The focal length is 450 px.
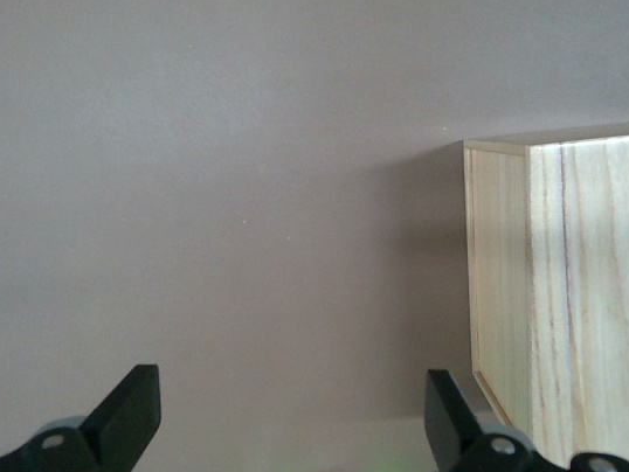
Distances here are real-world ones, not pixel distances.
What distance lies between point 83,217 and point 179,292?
173mm

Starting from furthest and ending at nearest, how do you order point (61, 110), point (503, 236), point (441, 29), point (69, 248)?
point (69, 248)
point (61, 110)
point (441, 29)
point (503, 236)

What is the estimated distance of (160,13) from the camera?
0.584m

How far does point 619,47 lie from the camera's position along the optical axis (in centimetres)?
56.6

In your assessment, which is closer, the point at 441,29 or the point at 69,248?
the point at 441,29

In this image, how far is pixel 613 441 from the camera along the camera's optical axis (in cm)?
45.3

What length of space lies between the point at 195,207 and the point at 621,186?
50.5cm

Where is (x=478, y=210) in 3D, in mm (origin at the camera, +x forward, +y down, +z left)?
(581, -33, -212)

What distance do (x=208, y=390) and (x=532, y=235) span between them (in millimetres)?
525

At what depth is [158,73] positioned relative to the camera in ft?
1.973

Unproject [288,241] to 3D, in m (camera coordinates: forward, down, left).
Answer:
(0.646, 0.007, 0.037)

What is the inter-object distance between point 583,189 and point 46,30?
67.1 centimetres

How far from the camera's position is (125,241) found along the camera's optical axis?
0.657 meters

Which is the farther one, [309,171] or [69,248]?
[69,248]

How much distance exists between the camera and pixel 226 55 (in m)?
0.592

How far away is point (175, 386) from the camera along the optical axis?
706 millimetres

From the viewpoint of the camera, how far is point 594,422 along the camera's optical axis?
0.450m

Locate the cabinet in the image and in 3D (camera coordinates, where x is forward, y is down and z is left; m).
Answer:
(575, 324), at (0.428, 0.084, -0.250)
